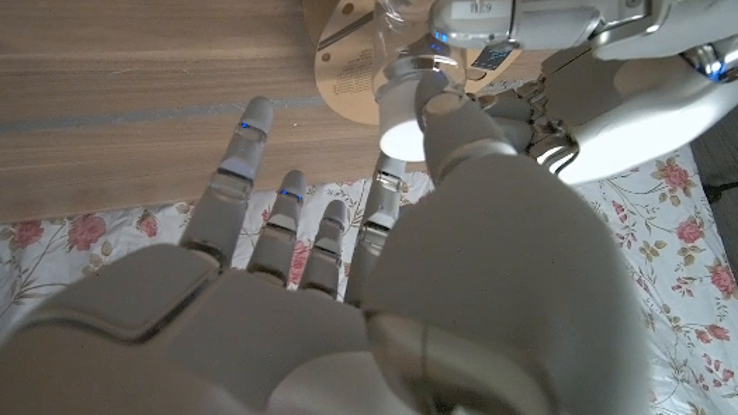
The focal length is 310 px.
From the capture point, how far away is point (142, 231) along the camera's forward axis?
0.544 m

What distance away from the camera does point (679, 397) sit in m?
0.718

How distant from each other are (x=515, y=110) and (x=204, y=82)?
30.1cm

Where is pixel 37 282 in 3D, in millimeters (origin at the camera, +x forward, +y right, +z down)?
(476, -555, 115)

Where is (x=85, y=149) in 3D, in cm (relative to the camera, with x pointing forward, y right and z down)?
(36.9, -35.9, -6.7)

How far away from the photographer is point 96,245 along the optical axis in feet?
1.692

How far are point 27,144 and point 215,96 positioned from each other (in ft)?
0.747

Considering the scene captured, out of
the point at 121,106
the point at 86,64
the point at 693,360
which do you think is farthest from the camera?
the point at 693,360

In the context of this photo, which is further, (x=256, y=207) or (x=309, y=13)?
(x=256, y=207)

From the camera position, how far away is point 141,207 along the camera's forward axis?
21.58 inches

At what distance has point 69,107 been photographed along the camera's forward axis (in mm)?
306

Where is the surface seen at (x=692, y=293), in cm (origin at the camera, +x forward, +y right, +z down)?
(80.8, 77.1, 19.2)

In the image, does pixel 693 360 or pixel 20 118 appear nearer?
pixel 20 118

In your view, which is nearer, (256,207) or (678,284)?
(256,207)

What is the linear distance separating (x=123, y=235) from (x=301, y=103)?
0.420 metres

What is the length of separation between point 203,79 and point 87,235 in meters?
0.415

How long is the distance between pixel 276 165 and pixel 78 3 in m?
0.315

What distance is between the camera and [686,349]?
0.770 meters

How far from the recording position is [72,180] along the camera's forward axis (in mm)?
419

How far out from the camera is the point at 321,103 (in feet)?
1.335

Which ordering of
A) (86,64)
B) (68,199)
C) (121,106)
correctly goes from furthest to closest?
1. (68,199)
2. (121,106)
3. (86,64)

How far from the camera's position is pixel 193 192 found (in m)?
0.541

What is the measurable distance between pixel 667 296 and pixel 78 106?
1157 millimetres
